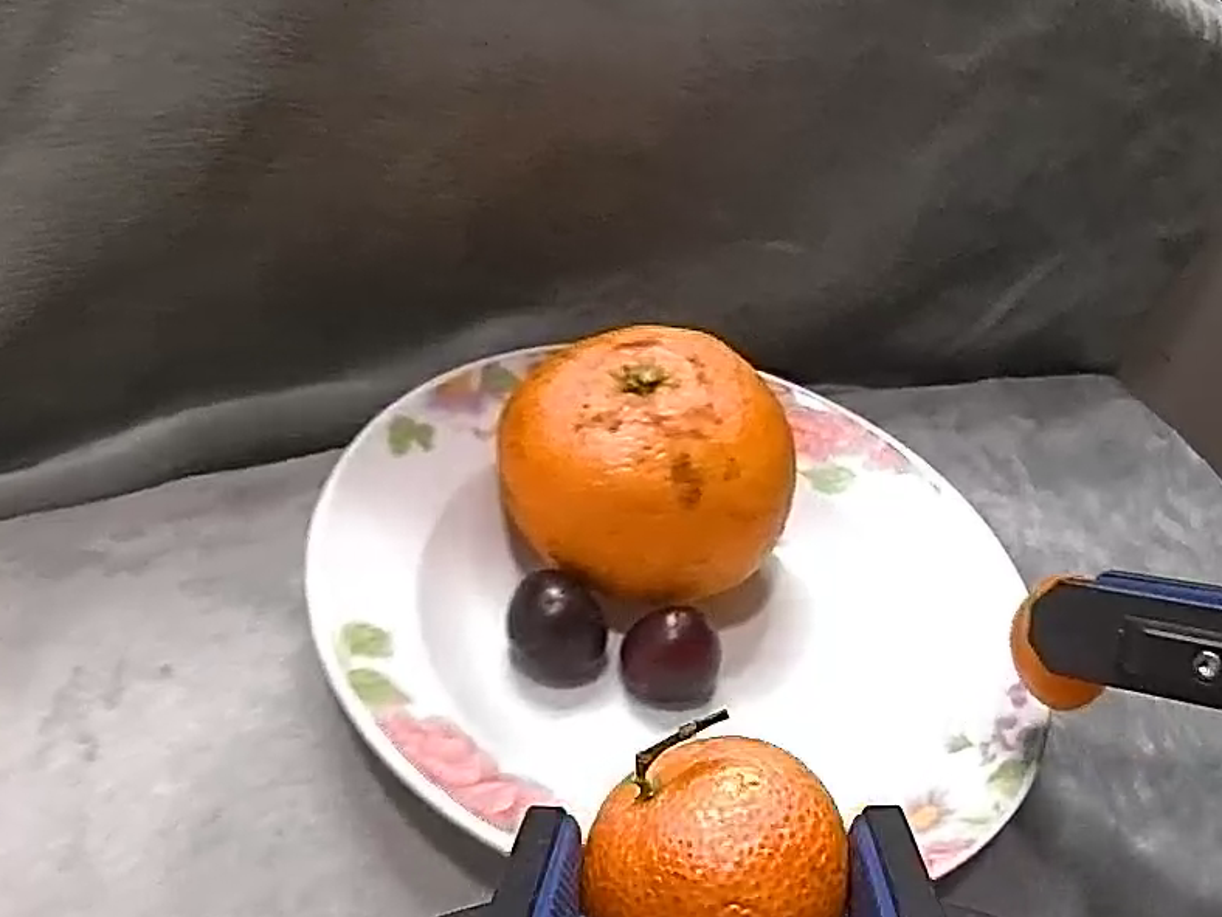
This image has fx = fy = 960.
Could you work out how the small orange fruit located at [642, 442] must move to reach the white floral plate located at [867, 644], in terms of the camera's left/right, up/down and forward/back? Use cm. right 5.6 centimeters, down 4.7 centimeters, forward 4.6 centimeters
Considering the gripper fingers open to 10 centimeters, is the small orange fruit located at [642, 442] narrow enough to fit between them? yes
